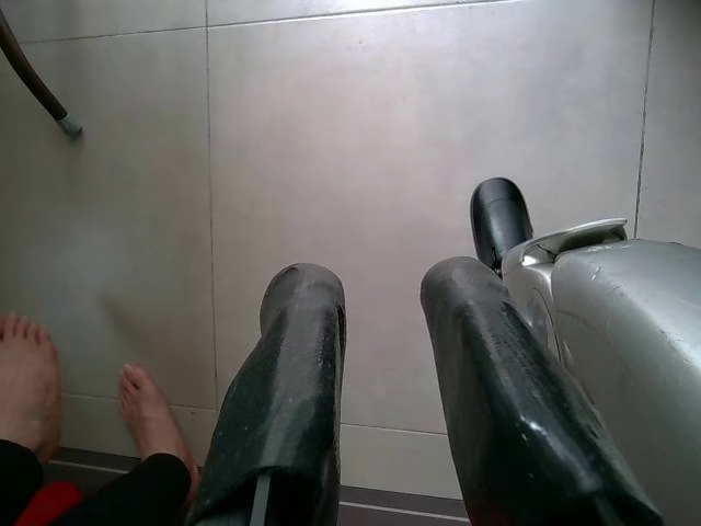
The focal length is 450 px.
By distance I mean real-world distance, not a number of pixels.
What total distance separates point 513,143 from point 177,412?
25.80 inches

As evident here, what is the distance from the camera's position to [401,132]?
0.610 m

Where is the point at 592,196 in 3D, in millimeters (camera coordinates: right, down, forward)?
(305, -82, 573)

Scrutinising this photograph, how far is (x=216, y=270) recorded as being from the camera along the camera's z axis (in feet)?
2.247

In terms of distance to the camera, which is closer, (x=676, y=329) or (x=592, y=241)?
(x=676, y=329)

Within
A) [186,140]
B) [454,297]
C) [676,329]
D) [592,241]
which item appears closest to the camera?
[454,297]

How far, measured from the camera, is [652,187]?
56.1 cm

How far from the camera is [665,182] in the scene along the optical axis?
558 millimetres

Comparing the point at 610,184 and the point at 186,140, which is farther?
the point at 186,140

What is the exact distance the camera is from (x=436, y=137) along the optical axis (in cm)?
60.2

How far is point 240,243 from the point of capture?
67.1cm

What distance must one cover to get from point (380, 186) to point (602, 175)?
287mm

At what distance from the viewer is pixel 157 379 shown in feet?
2.397

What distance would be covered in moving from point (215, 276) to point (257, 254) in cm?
8.1

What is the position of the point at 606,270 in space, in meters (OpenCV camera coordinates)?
(0.108, 0.004, 0.191)

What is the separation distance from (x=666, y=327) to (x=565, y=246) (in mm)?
117

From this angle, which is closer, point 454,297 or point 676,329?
point 454,297

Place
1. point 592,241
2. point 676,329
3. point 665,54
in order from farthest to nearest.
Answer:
point 665,54 → point 592,241 → point 676,329

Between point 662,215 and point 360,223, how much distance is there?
0.385 m

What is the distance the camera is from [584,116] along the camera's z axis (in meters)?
0.570

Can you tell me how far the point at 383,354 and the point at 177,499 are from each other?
13.90 inches

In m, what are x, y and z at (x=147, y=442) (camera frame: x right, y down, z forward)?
(-0.320, 0.280, 0.681)

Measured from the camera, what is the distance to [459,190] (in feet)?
1.972
